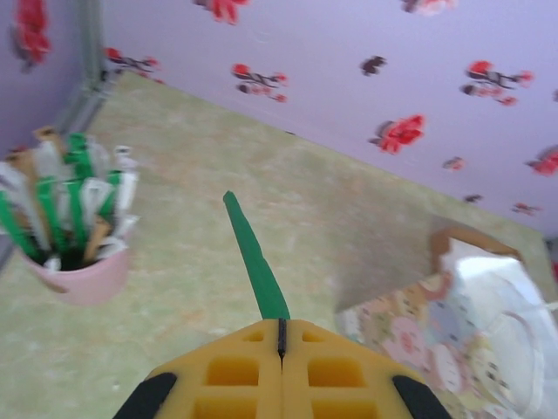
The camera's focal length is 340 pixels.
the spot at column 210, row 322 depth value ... 51.3 cm.
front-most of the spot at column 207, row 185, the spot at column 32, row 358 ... The spot at column 32, row 358.
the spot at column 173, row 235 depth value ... 55.3 cm.
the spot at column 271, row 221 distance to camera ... 63.1 cm.
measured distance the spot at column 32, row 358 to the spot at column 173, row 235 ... 23.7 cm.
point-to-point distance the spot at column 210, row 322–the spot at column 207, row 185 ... 23.7 cm.
